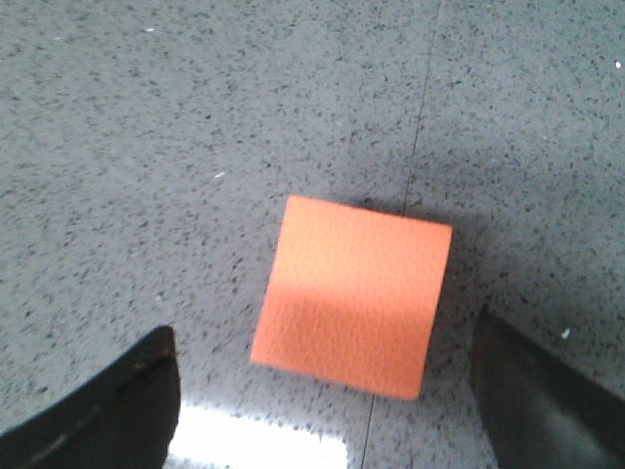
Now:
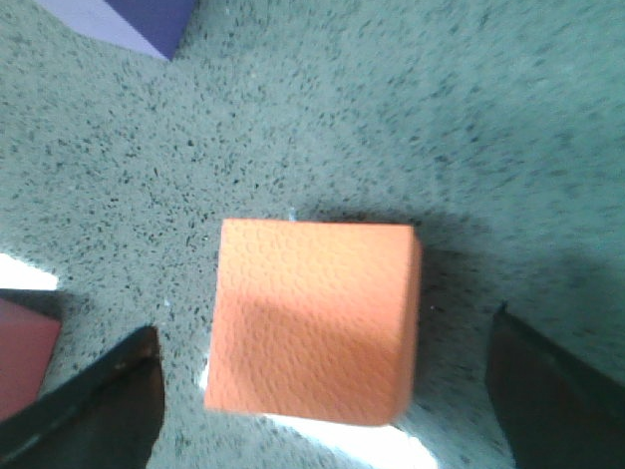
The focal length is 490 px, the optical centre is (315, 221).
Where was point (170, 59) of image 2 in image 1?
out of view
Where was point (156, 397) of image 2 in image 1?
on the gripper
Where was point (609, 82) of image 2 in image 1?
[125, 33]
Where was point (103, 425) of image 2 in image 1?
on the gripper
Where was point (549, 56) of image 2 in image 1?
[88, 18]
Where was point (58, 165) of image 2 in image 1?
out of view
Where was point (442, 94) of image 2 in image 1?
[17, 51]
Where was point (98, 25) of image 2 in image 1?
out of view
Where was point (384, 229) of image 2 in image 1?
moved
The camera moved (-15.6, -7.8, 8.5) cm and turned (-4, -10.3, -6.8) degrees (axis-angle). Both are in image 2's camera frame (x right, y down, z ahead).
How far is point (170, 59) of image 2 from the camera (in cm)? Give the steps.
Match in image 1: out of view, so can't triangulate
Depth ≈ 24.2 cm
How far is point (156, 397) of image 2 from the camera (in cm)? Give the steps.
Match in image 1: it moves with the camera, so can't triangulate
Depth ≈ 10.8 cm
